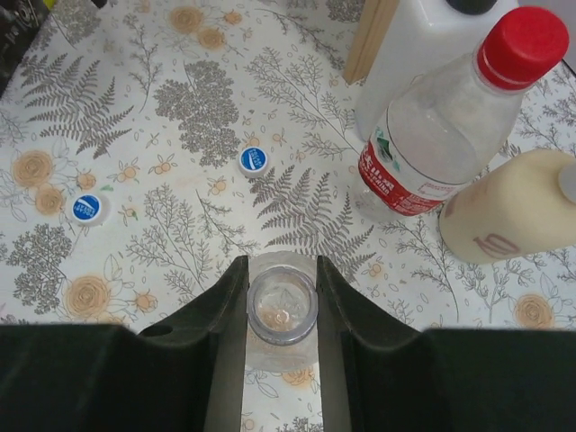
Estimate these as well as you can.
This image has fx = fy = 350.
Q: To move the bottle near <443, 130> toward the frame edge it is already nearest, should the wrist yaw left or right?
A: left
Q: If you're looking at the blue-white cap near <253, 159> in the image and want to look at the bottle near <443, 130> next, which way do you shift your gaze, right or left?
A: right
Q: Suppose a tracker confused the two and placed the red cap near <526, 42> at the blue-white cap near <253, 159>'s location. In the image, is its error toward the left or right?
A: left
